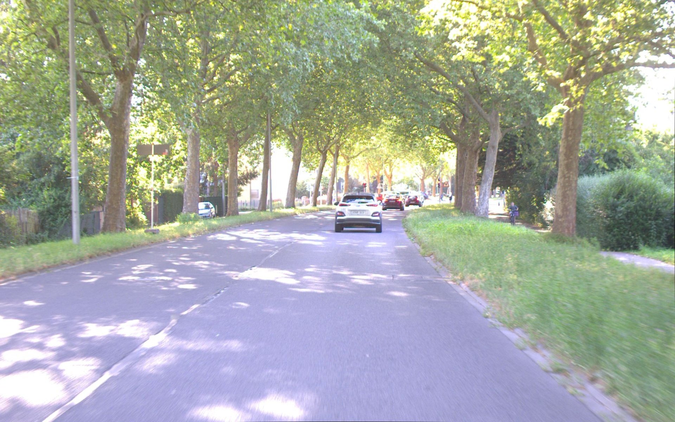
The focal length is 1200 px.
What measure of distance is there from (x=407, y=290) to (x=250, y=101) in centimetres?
4343

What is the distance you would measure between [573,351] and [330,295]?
6.96 meters

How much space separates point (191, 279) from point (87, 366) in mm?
9847

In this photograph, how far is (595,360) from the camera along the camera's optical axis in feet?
32.5

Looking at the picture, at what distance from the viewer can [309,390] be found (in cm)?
921

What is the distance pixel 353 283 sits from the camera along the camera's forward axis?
778 inches

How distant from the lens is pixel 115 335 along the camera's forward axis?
40.9 ft

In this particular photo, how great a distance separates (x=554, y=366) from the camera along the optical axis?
411 inches

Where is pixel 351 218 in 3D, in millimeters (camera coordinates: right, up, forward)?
(626, -461, 45620)

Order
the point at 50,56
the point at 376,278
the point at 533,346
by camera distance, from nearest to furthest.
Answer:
the point at 533,346 → the point at 376,278 → the point at 50,56

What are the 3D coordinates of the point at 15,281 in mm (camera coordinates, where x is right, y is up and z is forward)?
(-5164, -1206, 19456)

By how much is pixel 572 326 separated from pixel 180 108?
40.8 meters

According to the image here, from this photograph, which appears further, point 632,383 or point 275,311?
point 275,311

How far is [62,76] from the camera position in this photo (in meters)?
38.8

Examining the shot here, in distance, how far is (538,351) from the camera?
38.4ft

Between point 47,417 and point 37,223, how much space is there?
44.9 metres

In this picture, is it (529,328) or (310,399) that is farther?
(529,328)

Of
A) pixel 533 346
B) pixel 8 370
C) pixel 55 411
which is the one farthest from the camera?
pixel 533 346

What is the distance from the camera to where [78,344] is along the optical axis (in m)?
11.7

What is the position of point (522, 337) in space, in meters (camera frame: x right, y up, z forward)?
(1.97, -1.37, 12.71)

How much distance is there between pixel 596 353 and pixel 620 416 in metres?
1.99

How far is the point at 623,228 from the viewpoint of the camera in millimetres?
48681

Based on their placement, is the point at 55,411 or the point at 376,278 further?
the point at 376,278
